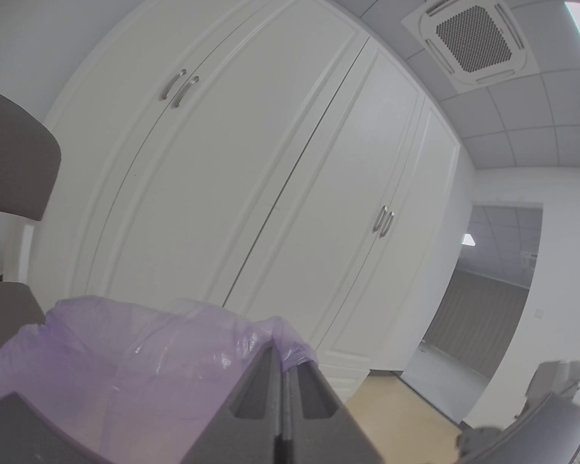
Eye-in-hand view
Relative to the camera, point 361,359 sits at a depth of 30.2 inches.
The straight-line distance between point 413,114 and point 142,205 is 42.8 inches.
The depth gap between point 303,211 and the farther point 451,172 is 11.0 inches.
